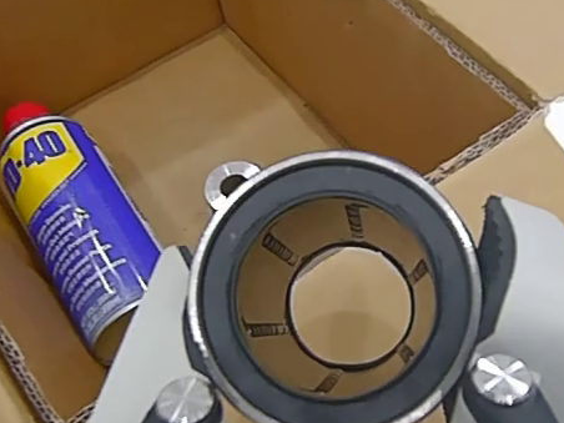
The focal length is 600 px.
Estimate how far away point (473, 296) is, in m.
0.097
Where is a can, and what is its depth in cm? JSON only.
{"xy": [97, 250], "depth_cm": 33.3}
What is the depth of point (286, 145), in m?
0.439
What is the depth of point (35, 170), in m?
0.359
